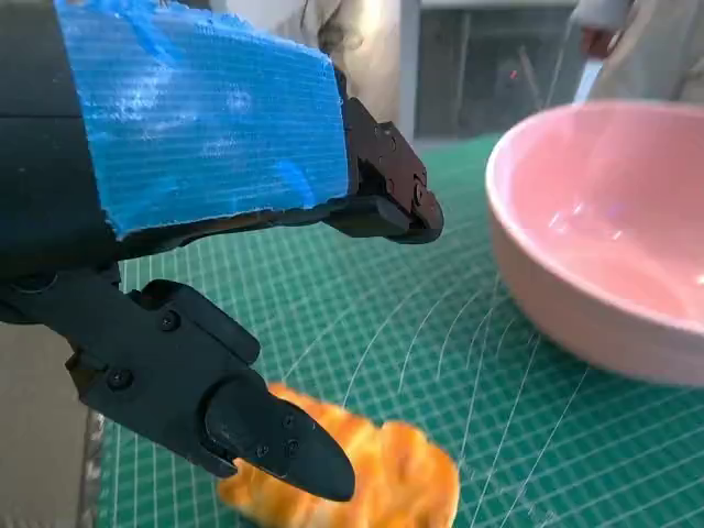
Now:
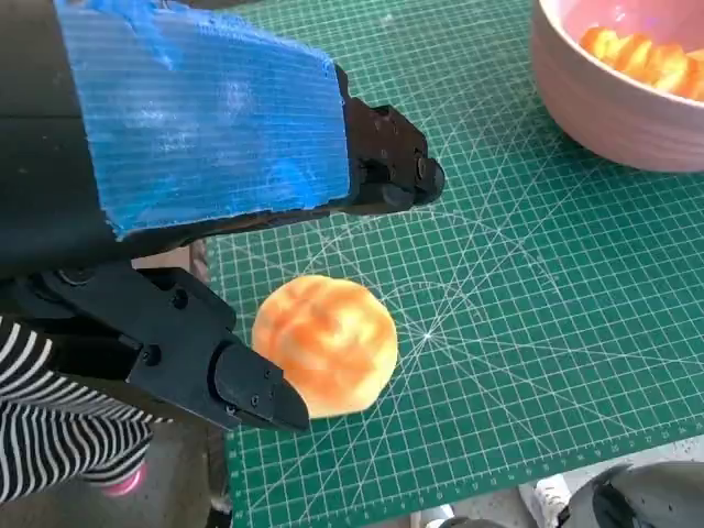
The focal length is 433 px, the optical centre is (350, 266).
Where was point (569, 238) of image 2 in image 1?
[580, 475]
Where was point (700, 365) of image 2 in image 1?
out of view
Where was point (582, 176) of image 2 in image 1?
[575, 383]
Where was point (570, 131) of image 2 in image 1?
[550, 337]
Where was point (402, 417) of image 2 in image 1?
out of view
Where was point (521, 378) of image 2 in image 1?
out of view
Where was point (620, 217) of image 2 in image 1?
[636, 436]
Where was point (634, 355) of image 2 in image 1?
out of view
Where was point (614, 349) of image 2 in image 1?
out of view
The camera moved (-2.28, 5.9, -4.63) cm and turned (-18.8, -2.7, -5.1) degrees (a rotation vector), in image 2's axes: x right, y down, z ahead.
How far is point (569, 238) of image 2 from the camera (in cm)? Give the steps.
Match in image 1: (580, 475)
Lens distortion: small
Corrected for the turn = (580, 475) rotated by (18.8, 2.7, 5.1) degrees = (570, 340)
Disparity in y = 340 - 238 = 102 px
Pixels from centre = 340 - 266 = 74 px
Depth = (focal length × move down - pixels from centre × move ahead) / disparity = (433 × 5.9 - 74 × (-4.63)) / 102 = (2554.7 - (-342.62)) / 102 = 2897.32 / 102 = 28.4 cm
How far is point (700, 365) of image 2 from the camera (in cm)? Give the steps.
Match in image 1: out of view, so can't triangulate
Estimated depth ≈ 23.9 cm
